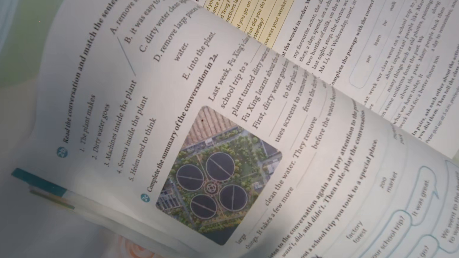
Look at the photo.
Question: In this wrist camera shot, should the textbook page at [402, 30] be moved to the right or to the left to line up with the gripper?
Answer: Left

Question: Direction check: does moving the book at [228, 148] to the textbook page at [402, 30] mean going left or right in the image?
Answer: Right

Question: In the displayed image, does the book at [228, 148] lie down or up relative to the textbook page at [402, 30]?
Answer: Down

